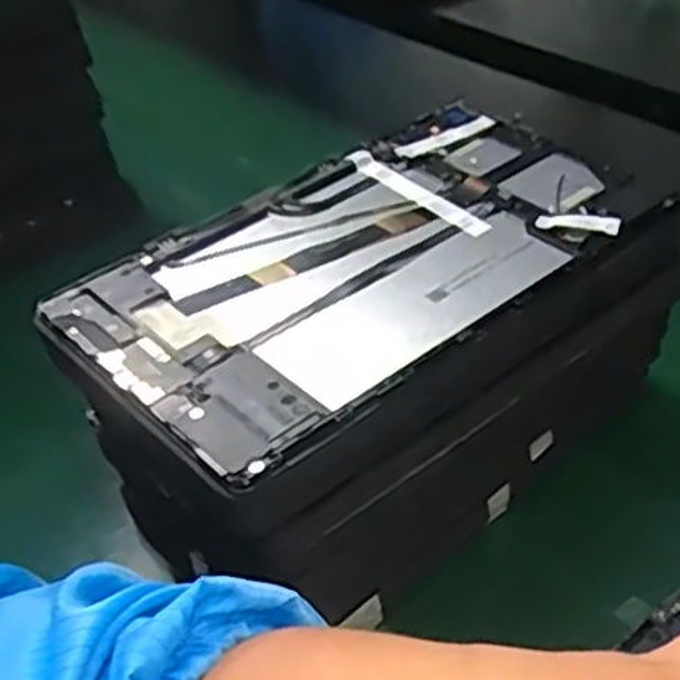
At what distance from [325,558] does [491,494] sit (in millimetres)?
102

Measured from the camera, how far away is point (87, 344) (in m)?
0.351

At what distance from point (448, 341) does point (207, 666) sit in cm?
15.0

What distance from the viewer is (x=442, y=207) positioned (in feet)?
1.323

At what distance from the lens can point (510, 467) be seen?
0.393 meters

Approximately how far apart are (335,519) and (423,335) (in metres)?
0.075

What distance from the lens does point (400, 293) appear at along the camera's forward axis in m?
0.364

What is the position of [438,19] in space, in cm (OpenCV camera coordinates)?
(12.1, -36.7, 110.1)

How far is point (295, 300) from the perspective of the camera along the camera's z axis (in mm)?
363

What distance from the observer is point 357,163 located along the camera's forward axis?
443mm

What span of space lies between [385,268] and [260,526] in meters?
0.128

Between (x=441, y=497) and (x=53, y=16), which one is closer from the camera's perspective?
(x=441, y=497)

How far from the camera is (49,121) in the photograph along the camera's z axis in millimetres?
639

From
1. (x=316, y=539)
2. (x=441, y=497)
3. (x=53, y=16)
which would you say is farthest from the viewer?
(x=53, y=16)

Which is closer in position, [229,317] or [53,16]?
[229,317]

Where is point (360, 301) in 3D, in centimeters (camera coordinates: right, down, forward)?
(0.9, -1.4, 36.2)

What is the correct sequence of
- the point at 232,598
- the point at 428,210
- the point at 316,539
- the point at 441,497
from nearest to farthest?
the point at 232,598 < the point at 316,539 < the point at 441,497 < the point at 428,210

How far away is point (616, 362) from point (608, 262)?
60mm

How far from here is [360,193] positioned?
42.6cm

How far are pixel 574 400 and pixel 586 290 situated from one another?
0.191 feet

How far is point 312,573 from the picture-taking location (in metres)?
0.328

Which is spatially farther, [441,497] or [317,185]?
[317,185]

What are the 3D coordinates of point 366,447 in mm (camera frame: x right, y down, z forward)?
(10, 38, 313)
